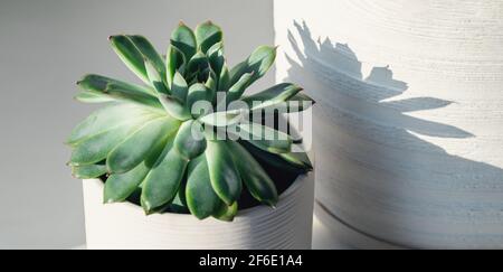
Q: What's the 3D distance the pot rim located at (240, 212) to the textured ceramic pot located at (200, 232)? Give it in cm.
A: 2.4 cm
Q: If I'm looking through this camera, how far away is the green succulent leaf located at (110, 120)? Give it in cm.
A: 71.7 cm
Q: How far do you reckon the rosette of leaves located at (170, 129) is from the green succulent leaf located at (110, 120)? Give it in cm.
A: 3.7 cm
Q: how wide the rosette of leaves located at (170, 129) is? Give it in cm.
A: 10.9 cm
